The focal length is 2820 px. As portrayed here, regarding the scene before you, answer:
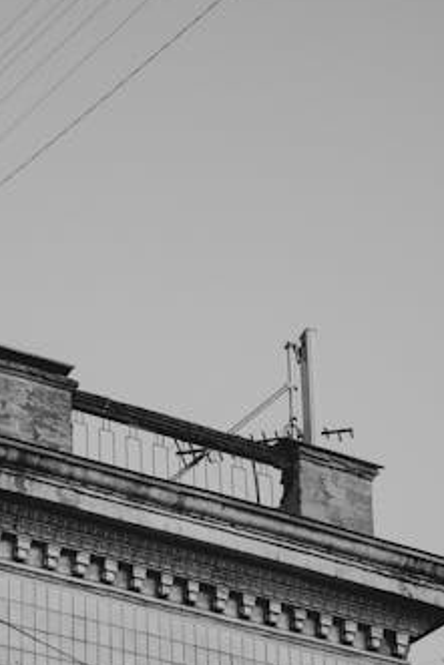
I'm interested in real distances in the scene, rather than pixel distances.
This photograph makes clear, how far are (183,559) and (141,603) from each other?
680 mm

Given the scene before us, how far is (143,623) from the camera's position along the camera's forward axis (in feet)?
94.0

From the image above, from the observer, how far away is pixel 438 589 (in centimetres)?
3083

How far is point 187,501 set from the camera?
2877cm

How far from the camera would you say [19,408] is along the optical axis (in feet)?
93.7

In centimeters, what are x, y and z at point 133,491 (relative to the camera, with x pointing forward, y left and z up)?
(2840, 89, -160)

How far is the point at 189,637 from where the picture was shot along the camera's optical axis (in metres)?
28.9

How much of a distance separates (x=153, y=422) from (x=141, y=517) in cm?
165

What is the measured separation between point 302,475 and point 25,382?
143 inches

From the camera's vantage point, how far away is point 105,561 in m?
28.5

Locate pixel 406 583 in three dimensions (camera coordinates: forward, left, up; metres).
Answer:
(30.56, -2.01, -2.73)

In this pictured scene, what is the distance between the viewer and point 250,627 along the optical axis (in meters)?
29.4

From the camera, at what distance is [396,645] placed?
30.6m

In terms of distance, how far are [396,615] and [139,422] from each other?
3.62m

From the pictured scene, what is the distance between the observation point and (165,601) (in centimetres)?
2883

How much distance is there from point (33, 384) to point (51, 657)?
9.48ft

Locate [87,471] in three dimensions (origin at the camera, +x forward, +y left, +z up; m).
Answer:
(28.08, 1.34, -1.38)

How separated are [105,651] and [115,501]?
152 cm
